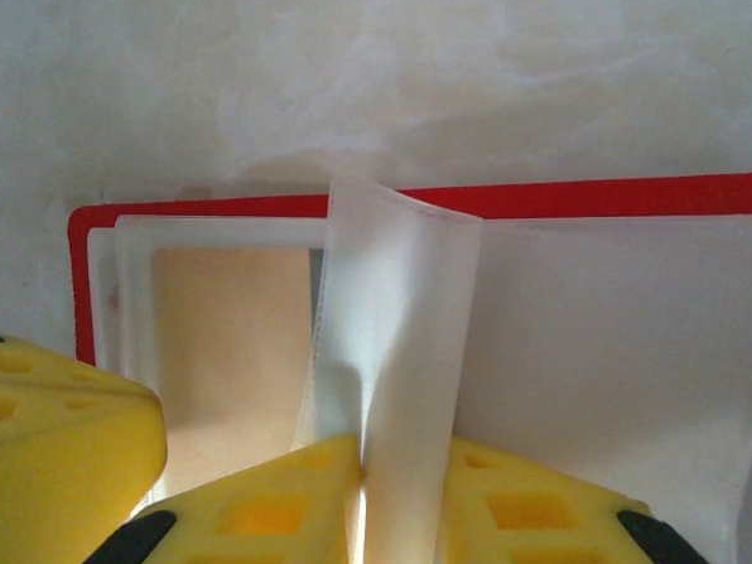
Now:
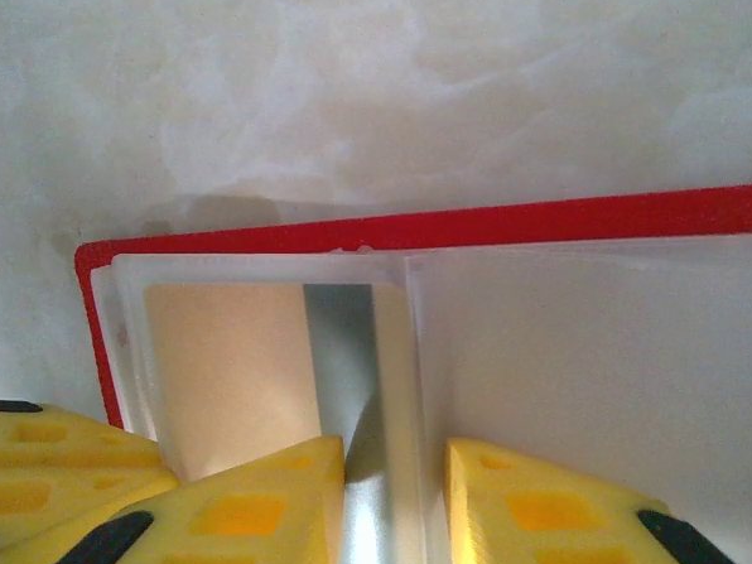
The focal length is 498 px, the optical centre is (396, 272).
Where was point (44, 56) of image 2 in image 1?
[99, 13]
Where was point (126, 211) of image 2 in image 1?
[163, 175]
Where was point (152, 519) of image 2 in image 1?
on the gripper
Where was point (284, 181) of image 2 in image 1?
[348, 154]
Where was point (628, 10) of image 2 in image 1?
[702, 26]
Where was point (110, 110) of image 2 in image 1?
[164, 72]
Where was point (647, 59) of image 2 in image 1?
[716, 69]
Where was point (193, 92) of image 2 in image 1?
[262, 62]
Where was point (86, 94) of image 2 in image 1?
[140, 54]
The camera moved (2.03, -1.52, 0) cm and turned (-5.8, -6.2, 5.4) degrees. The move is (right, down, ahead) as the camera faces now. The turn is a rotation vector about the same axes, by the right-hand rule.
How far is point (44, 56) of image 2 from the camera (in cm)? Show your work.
Match in image 1: (99, 13)
Lens distortion: small
With the camera's turn undone = (99, 13) rotated by (5.8, 6.2, -5.4) degrees = (129, -9)
Disparity in x = 129 - 44 = 85 px
Pixels from centre = 129 - 396 = -267 px
Depth = (focal length · move right - pixels from centre · move ahead) / disparity = (498 · 2.03 - (-267) · 0) / 85 = (1010.94 - 0) / 85 = 1010.94 / 85 = 11.9 cm
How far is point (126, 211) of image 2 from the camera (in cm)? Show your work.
Match in image 1: (163, 175)
Lens distortion: small
With the camera's turn undone = (163, 175) rotated by (5.8, 6.2, -5.4) degrees = (211, 147)
Disparity in x = 211 - 126 = 85 px
Pixels from centre = 211 - 396 = -185 px
Depth = (focal length · move right - pixels from centre · move ahead) / disparity = (498 · 2.03 - (-185) · 0) / 85 = (1010.94 - 0) / 85 = 1010.94 / 85 = 11.9 cm
